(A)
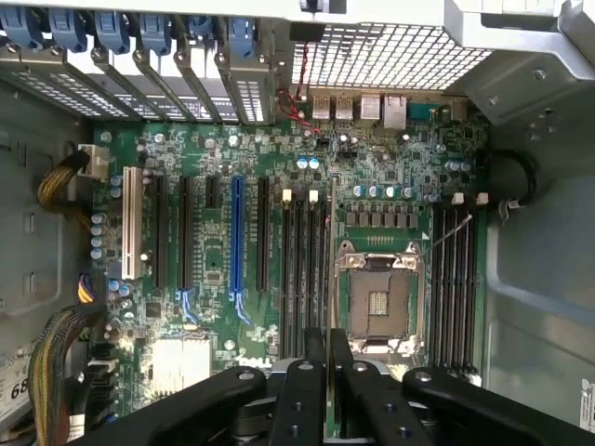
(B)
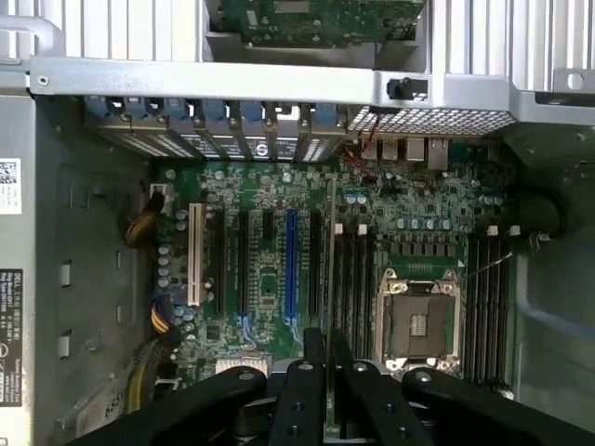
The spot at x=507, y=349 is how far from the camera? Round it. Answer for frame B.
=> 33 centimetres.
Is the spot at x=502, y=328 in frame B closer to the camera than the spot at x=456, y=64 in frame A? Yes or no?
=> No.
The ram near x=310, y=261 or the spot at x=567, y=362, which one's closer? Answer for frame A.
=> The spot at x=567, y=362.
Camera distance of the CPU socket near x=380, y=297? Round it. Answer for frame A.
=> 30 centimetres.
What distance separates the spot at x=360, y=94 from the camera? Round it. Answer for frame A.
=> 27 centimetres.
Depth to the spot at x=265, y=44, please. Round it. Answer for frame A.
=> 18 centimetres.
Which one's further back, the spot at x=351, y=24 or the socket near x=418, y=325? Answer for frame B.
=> The socket near x=418, y=325.
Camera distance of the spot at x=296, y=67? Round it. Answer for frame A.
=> 23 centimetres.
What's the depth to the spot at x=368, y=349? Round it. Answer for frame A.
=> 30 centimetres.
